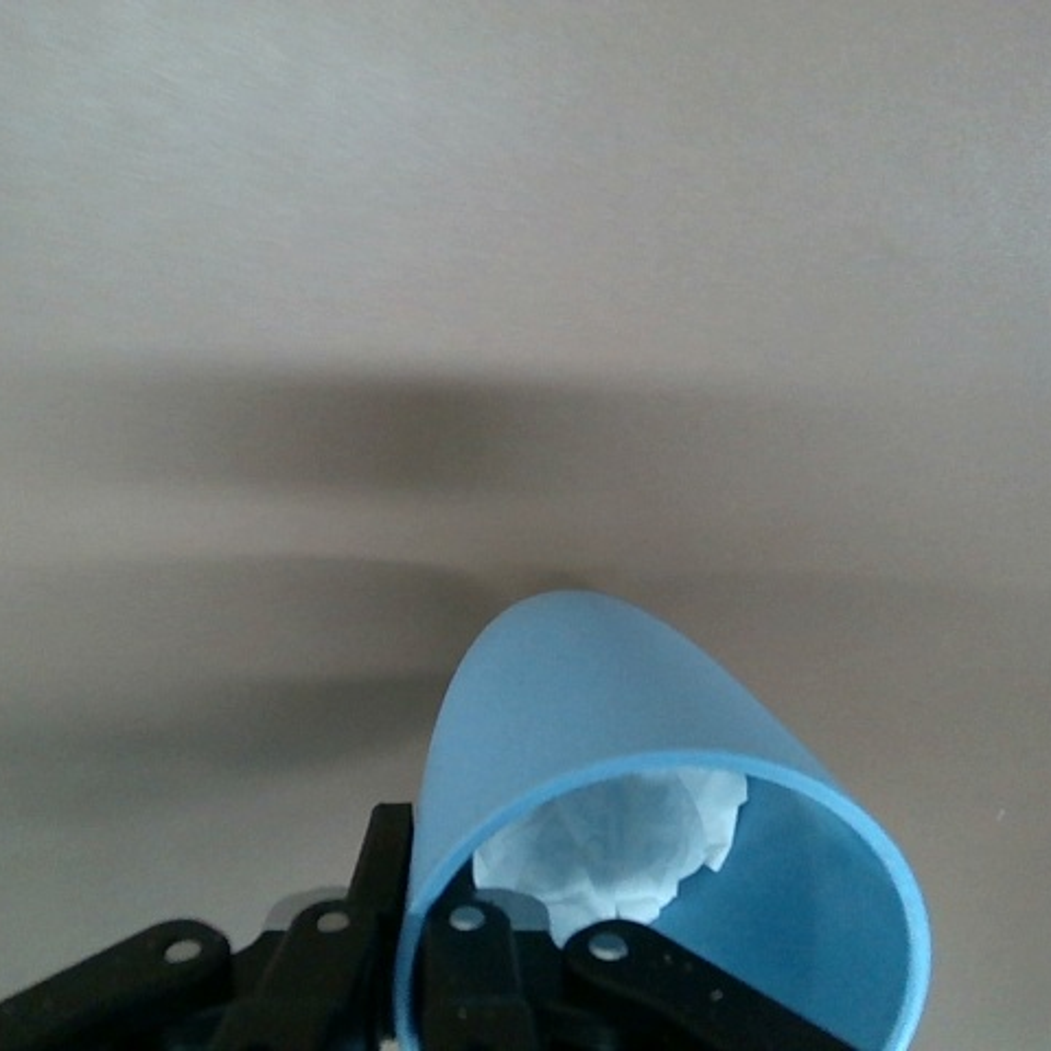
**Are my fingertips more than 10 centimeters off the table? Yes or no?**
No.

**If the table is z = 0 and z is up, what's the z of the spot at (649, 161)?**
~0 centimeters.

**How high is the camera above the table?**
~22 centimeters.

